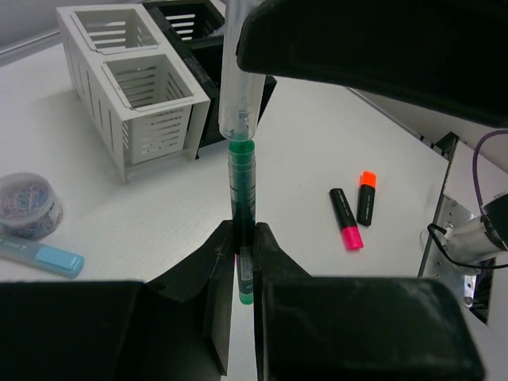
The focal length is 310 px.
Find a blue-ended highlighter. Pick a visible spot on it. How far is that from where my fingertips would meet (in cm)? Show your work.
Where the fingertips would meet: pixel (244, 228), depth ~ 14.9 cm
Blue-ended highlighter: pixel (48, 258), depth ~ 33.2 cm
Forward = object depth - fingertip depth = 33.2 - 14.9 = 18.3 cm
Right of the fingertips ~ -21.9 cm
Down from the fingertips ~ 5.3 cm
Total distance = sqrt(forward**2 + right**2 + down**2) = sqrt(18.3**2 + (-21.9)**2 + 5.3**2) = 29.0 cm
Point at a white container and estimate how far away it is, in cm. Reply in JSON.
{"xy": [140, 101], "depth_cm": 42.5}
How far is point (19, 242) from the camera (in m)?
0.333
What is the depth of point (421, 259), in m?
0.510
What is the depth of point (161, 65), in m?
0.393
